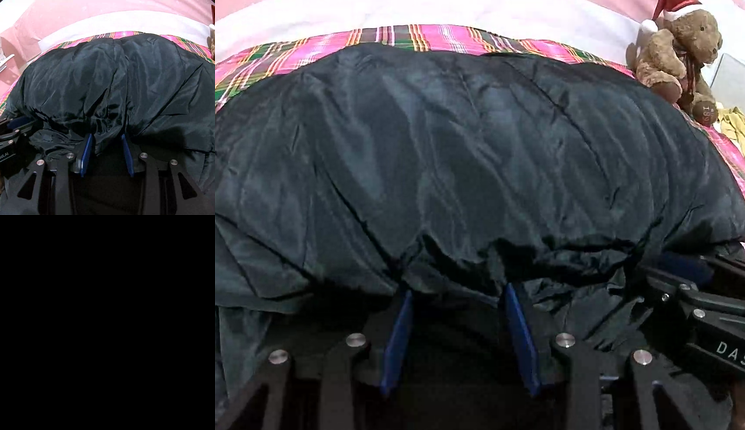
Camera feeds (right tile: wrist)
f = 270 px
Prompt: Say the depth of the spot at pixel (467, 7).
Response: Around 20.7 inches.

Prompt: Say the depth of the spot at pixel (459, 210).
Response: Around 4.5 inches.

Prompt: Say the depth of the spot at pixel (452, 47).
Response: Around 17.1 inches.

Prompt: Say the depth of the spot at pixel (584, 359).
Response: Around 2.5 inches.

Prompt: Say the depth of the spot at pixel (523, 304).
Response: Around 3.7 inches.

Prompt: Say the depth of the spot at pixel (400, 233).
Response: Around 4.2 inches.

